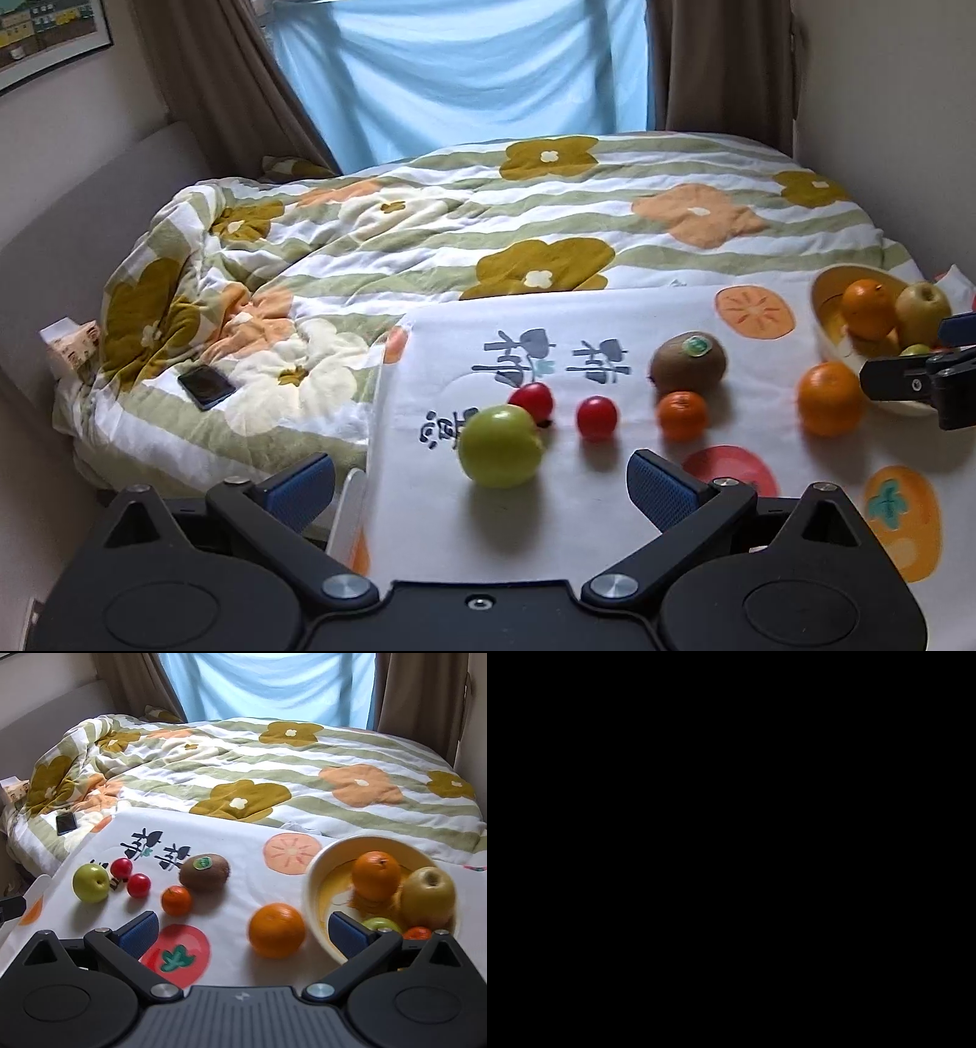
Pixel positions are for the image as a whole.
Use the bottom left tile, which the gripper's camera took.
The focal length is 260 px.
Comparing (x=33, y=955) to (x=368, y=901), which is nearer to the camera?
(x=33, y=955)

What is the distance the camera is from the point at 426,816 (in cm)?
65.7

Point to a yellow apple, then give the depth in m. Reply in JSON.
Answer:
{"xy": [428, 897], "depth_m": 0.223}

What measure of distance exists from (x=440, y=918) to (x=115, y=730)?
156.4cm

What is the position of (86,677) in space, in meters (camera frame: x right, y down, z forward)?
(-1.015, -1.124, 1.218)

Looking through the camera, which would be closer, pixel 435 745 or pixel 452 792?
pixel 452 792

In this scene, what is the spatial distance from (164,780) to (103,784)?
0.301 meters

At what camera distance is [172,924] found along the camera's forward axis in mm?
299

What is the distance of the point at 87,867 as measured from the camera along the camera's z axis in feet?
1.013

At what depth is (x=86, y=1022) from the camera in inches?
1.56

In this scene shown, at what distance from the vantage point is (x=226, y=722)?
1.221m

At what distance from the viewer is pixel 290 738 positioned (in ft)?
3.504

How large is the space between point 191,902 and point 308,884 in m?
0.142

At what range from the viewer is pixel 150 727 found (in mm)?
1270

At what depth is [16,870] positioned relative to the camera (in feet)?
3.286

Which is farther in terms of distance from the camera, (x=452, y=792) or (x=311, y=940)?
(x=452, y=792)

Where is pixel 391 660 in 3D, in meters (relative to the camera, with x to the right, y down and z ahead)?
(0.718, -0.917, 0.880)

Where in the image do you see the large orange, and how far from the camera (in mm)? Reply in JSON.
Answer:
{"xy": [276, 930], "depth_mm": 237}

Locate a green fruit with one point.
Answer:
[382, 924]

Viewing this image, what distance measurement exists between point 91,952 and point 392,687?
1479mm

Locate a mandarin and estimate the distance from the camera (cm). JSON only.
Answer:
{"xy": [417, 933], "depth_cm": 21.6}

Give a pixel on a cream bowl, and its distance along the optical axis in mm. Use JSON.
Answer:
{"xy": [312, 891], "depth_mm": 287}
